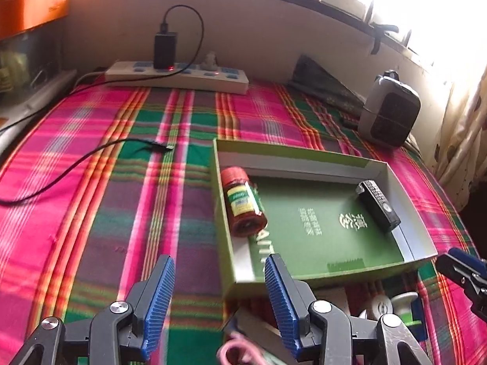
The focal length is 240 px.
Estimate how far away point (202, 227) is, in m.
0.204
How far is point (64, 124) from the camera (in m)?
0.274
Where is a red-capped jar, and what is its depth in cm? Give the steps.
Location: (243, 206)
Edge pixels: (225, 204), (256, 198)
Size in the image = sqrt((256 - 225)**2 + (204 - 198)**2) = 32 px
Actual size ~ 2.5 cm
Depth = focal length * actual size / size in the image = 240 * 2.5 / 32 = 18.8 cm
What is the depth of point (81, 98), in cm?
33.1
